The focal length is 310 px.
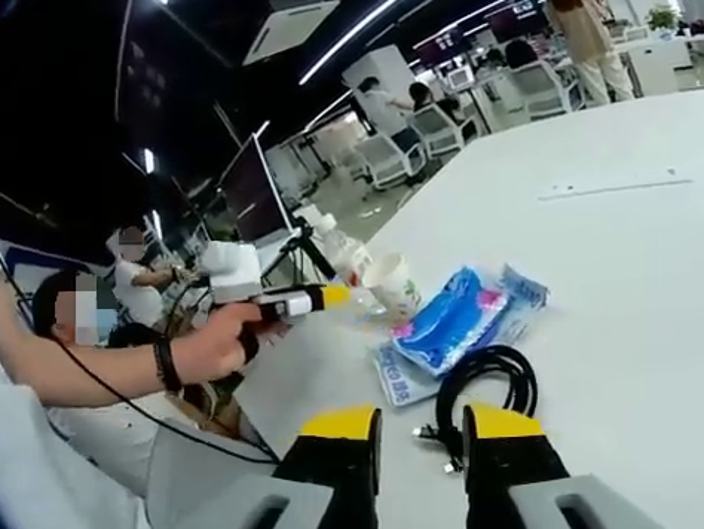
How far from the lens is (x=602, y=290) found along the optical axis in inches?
9.91

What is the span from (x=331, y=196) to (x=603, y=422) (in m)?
5.450

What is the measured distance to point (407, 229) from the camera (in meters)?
0.732

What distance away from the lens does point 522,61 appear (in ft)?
6.109

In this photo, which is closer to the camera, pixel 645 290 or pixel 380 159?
pixel 645 290

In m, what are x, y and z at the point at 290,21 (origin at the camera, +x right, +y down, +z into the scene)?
(-0.757, -2.392, 2.409)

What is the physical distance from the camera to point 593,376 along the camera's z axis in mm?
194

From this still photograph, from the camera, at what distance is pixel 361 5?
3.456 metres

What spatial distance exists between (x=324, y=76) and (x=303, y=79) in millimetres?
540

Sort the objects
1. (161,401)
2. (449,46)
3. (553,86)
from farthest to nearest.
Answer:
1. (449,46)
2. (553,86)
3. (161,401)

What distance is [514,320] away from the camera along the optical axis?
0.295m

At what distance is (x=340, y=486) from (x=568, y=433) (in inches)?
8.50

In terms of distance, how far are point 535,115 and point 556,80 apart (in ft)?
1.392

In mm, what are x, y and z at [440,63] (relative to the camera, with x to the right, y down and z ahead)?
(923, -2381, 3032)

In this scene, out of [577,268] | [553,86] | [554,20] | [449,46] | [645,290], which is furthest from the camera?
[449,46]

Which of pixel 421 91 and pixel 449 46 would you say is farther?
pixel 449 46

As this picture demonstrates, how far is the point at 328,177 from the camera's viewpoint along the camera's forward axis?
5.502 metres

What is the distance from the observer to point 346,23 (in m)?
3.831

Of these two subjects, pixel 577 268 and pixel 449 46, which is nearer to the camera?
pixel 577 268

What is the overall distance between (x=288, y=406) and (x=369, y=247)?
45.0 cm

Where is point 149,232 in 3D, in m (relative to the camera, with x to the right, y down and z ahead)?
(-3.017, -0.452, 3.888)

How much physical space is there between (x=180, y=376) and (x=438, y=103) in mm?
2874

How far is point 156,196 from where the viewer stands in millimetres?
4184
